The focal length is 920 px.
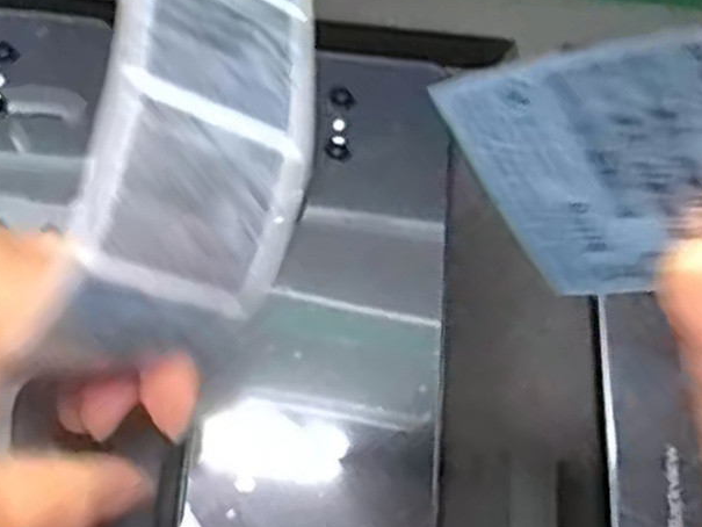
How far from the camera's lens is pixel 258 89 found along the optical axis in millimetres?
196

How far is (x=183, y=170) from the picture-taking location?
0.595 feet

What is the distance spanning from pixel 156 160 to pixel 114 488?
0.08 m

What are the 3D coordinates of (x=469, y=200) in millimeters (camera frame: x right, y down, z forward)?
(40, -22, 323)

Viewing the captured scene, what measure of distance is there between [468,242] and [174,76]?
6.21 inches

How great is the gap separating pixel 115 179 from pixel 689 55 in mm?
108

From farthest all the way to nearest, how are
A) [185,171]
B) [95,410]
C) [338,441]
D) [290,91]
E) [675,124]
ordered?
[338,441]
[95,410]
[290,91]
[185,171]
[675,124]

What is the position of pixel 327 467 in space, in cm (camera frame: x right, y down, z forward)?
(-0.8, 6.3, 28.4)

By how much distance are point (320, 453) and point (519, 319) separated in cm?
8.0

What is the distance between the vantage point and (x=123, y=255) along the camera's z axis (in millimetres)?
177

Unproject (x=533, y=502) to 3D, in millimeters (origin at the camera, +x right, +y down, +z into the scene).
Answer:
(53, 71, 280)

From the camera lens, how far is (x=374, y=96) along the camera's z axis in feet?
1.04

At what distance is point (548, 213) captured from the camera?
12.8cm

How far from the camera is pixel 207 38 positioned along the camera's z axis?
0.634 ft

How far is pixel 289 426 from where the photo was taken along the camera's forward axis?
285 mm

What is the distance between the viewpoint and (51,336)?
0.18m

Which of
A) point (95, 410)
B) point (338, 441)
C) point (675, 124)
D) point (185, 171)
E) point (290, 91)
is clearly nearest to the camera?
point (675, 124)

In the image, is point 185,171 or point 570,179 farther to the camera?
point 185,171

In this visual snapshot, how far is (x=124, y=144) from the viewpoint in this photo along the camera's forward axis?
0.17m

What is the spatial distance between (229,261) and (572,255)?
0.08 metres

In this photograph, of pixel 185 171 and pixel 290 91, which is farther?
pixel 290 91

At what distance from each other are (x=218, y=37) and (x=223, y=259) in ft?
0.16
